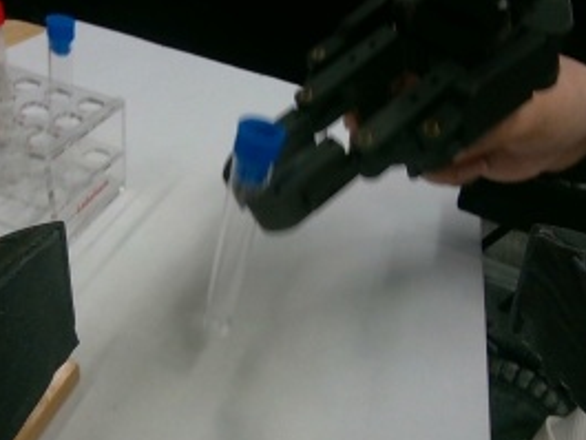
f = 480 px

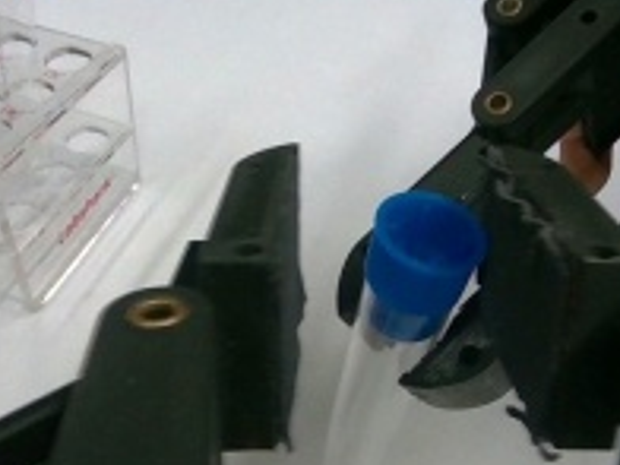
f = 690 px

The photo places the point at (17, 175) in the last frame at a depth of 24.6 cm.
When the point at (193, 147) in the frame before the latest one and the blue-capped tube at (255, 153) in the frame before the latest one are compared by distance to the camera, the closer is the blue-capped tube at (255, 153) in the frame before the latest one.
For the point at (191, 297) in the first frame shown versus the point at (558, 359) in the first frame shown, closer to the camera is the point at (558, 359) in the first frame shown.
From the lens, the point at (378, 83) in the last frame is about 38.4 cm away.
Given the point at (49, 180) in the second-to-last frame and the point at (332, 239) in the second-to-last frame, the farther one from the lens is the point at (332, 239) in the second-to-last frame.
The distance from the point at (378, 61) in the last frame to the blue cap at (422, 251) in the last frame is 31.6 cm.
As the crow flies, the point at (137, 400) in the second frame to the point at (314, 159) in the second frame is 27.9 cm.
